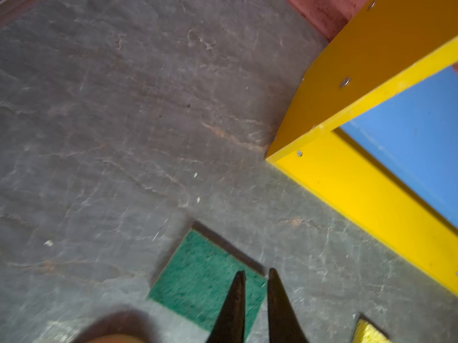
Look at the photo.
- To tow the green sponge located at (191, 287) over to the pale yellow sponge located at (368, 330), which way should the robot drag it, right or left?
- right
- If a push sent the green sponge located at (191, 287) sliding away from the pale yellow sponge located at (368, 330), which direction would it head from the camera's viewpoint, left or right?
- left
